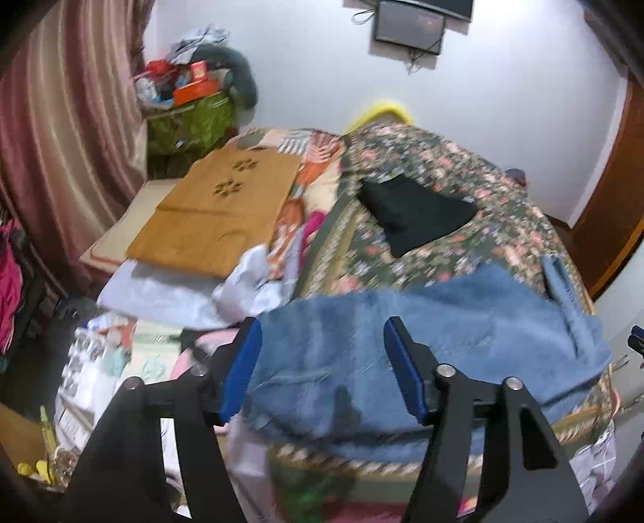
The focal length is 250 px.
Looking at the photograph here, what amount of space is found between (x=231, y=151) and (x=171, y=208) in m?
0.346

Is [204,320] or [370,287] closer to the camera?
[370,287]

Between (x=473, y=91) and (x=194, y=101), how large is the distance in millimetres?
1692

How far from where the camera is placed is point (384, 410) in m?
0.149

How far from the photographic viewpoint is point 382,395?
0.161 metres

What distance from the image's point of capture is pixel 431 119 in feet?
4.367

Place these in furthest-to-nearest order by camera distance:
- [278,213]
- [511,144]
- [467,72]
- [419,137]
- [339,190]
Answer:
[511,144], [467,72], [419,137], [339,190], [278,213]

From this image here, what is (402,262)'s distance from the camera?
1.349ft

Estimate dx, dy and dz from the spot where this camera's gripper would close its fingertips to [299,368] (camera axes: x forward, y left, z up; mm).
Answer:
(86, 23, -68)

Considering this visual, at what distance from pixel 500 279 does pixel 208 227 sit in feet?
1.841

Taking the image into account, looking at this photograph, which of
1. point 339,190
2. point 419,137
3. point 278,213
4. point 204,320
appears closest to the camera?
point 204,320

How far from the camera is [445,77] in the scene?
43.10 inches

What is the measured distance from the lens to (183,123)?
1071 millimetres

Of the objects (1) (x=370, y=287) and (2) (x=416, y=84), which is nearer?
(1) (x=370, y=287)

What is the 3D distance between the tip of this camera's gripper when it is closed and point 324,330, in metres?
0.129

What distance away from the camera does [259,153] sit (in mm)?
759

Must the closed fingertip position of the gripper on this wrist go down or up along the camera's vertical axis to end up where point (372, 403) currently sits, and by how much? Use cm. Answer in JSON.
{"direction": "down", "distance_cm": 7.0}

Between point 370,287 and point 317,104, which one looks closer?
point 370,287

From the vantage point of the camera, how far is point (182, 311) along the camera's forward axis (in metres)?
0.447

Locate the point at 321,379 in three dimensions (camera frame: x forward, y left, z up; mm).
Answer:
(192, 2, -102)

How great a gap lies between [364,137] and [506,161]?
4.720 feet

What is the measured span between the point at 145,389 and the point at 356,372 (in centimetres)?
16.2

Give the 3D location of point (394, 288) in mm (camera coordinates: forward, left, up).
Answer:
(372, -110, -44)

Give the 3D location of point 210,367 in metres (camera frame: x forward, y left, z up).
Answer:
(0.073, 0.039, -0.038)

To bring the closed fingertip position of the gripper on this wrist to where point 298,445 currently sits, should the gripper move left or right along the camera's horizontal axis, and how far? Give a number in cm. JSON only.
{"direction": "left", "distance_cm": 2.5}

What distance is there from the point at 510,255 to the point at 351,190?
0.411 metres

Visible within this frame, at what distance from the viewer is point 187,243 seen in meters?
0.467
